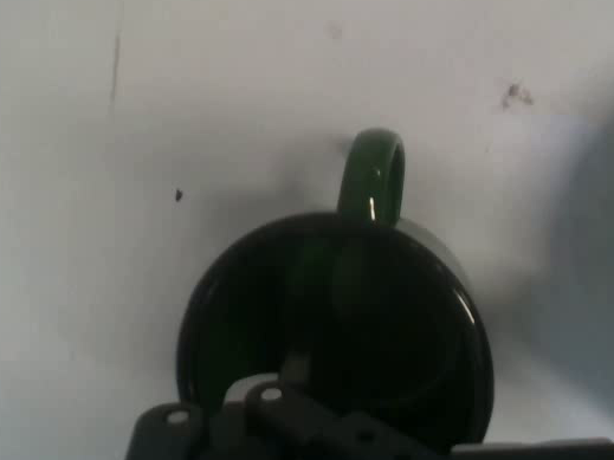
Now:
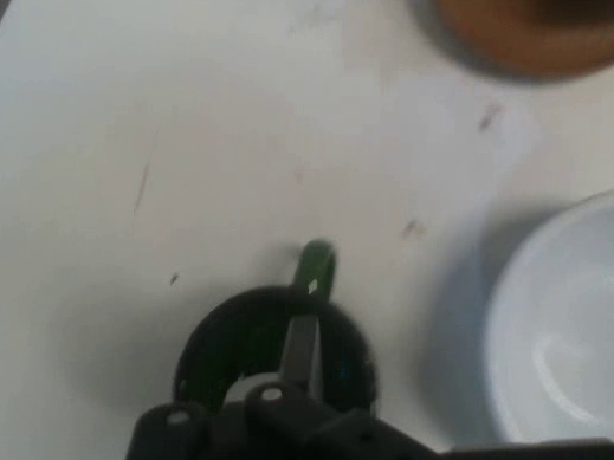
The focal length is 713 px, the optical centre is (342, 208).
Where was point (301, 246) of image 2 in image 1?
[350, 139]
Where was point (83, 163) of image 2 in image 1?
[34, 43]
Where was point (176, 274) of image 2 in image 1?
[180, 192]
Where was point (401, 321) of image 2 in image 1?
[505, 235]
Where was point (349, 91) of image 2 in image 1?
out of view
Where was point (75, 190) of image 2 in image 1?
[30, 83]
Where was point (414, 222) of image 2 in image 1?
[516, 87]
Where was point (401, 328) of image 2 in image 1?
[505, 246]
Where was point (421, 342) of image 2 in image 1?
[536, 264]
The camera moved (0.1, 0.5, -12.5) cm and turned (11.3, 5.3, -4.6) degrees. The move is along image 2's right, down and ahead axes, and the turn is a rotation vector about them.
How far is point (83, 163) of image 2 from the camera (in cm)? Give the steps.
In image 1: (34, 43)
Lens distortion: small
Without the rotation = (34, 43) rotated by (-11.3, -5.3, 4.6) degrees = (-28, 155)
Parallax in x = -28 - 83 = -111 px
Pixels from centre = -28 - 342 = -370 px
Depth = (focal length × move right - pixels from centre × move ahead) / parallax = (713 × 0.1 - (-370) × (-12.5)) / (-111) = (71.3 - 4625) / (-111) = -4553.7 / (-111) = 41.0 cm
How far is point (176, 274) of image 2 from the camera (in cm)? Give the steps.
In image 1: (180, 192)
Lens distortion: small
Without the rotation = (180, 192) rotated by (-11.3, -5.3, 4.6) degrees = (102, 319)
Parallax in x = 102 - 176 = -74 px
Pixels from centre = 102 - 342 = -240 px
Depth = (focal length × move right - pixels from centre × move ahead) / parallax = (713 × 0.1 - (-240) × (-12.5)) / (-74) = (71.3 - 3000) / (-74) = -2928.7 / (-74) = 39.6 cm
